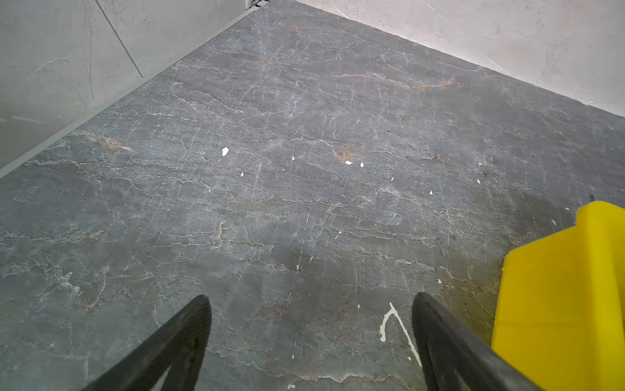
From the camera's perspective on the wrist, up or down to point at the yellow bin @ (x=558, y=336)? down
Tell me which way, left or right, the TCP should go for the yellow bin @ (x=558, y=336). right
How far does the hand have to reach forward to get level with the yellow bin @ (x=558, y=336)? ~6 mm
